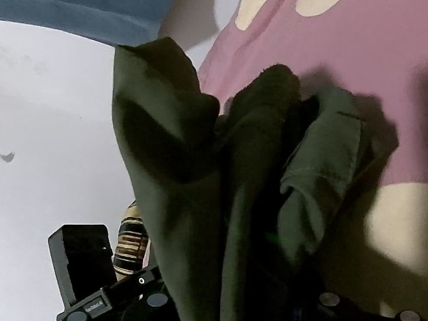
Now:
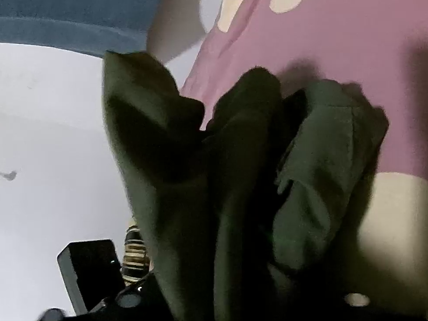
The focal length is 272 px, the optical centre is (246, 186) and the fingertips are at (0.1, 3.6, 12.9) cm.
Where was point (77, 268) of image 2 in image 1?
[69, 253]
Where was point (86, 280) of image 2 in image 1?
[77, 267]
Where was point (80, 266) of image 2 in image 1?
[72, 251]
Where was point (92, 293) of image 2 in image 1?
[82, 281]
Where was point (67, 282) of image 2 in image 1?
[56, 266]
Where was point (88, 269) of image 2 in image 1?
[79, 255]
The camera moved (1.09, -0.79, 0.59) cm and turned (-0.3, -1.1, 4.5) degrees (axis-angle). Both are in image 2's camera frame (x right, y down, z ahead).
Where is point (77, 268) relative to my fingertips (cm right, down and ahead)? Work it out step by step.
In image 1: (69, 253)
Lens distortion: too large to triangulate
Estimated depth ~ 24.0 cm
Right of the camera ~ -18.1 cm
Down from the camera ~ 8.8 cm
From the fingertips = (right, down, depth) - fingertips = (-18.1, 8.8, 24.0) - (0.1, 3.6, 12.9) = (-18.2, 5.2, 11.1) cm
Between the fingers? no
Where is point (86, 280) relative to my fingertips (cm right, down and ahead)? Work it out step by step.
In image 1: (77, 267)
Lens distortion: too large to triangulate
Estimated depth ~ 24.5 cm
Right of the camera ~ -17.3 cm
Down from the camera ~ 10.2 cm
From the fingertips = (right, down, depth) - fingertips = (-17.3, 10.2, 24.5) - (0.1, 3.6, 12.9) = (-17.4, 6.6, 11.6) cm
Between the fingers? no
